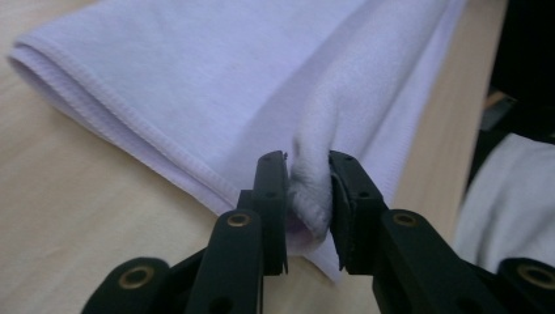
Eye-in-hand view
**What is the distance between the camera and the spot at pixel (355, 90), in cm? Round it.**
15 centimetres

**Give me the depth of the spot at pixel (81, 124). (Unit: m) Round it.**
0.13 metres

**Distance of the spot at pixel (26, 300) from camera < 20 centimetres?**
Yes

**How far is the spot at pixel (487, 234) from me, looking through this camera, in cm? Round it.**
22 centimetres

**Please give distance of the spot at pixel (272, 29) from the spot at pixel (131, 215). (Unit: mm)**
151 millimetres

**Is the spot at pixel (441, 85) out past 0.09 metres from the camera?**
Yes

